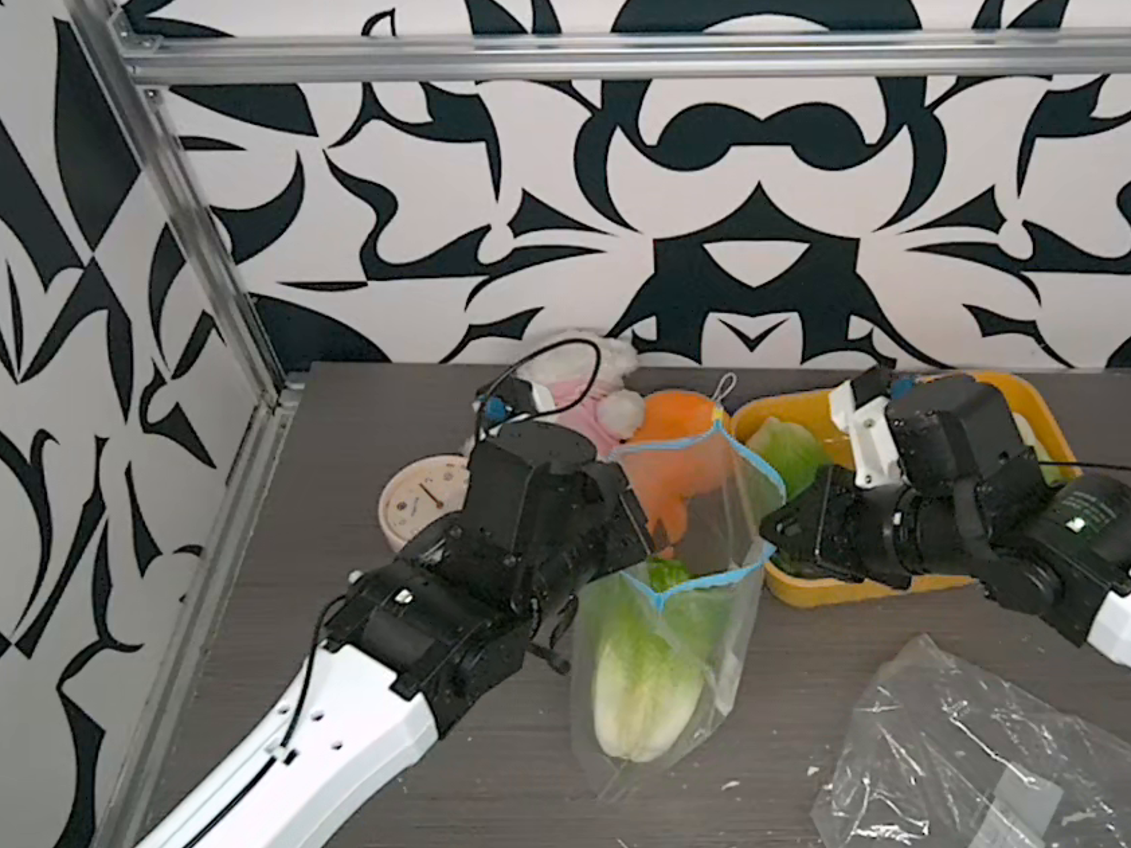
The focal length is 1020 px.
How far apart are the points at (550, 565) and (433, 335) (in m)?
0.730
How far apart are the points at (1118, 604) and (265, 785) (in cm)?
41.4
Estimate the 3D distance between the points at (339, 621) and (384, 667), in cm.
3.7
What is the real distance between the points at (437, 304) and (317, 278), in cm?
13.3
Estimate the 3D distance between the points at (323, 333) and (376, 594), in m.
0.790
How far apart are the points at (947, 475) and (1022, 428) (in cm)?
54.0
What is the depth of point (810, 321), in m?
1.225
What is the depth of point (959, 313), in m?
1.224
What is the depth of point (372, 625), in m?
0.515
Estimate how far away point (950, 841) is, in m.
0.876
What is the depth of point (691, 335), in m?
1.231
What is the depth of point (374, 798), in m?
0.499
